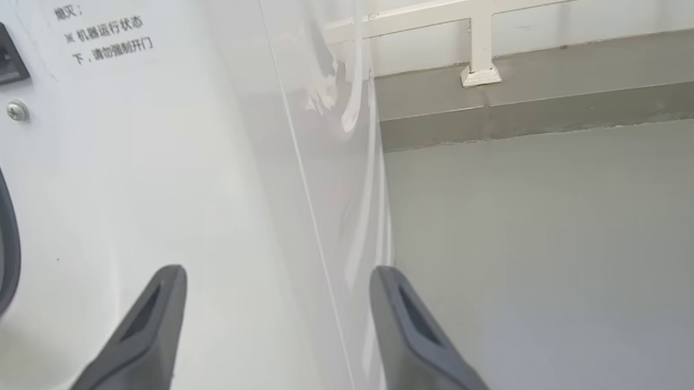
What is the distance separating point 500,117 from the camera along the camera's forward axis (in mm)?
839

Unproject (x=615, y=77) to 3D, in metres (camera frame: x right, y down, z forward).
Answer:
(0.434, -0.191, 0.835)

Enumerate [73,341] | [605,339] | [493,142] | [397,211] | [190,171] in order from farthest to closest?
1. [493,142]
2. [397,211]
3. [605,339]
4. [73,341]
5. [190,171]

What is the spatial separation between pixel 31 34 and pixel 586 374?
0.531 meters

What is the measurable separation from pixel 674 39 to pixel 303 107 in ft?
3.138

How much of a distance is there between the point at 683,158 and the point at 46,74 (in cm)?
82.7

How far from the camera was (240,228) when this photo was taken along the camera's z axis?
0.154m

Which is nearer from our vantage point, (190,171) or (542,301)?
(190,171)

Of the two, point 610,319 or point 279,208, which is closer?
point 279,208

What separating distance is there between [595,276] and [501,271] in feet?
0.323

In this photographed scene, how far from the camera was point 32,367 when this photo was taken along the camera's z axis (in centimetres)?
25.9

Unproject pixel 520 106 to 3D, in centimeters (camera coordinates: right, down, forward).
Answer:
(28.4, -14.6, 82.7)

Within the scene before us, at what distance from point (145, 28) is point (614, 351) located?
0.533m

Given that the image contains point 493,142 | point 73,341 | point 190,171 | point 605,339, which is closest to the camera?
point 190,171

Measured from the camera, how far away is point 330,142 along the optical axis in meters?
0.250

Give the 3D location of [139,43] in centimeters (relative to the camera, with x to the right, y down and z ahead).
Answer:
(-5.7, -4.2, 12.1)

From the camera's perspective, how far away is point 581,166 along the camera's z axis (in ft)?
2.491

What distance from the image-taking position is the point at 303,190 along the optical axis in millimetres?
192

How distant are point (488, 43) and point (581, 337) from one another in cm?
54.1

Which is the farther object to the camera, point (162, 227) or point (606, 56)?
point (606, 56)

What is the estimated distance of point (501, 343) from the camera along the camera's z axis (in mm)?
526

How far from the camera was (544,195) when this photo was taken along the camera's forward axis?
0.718 meters

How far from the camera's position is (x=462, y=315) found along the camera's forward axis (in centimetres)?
56.3
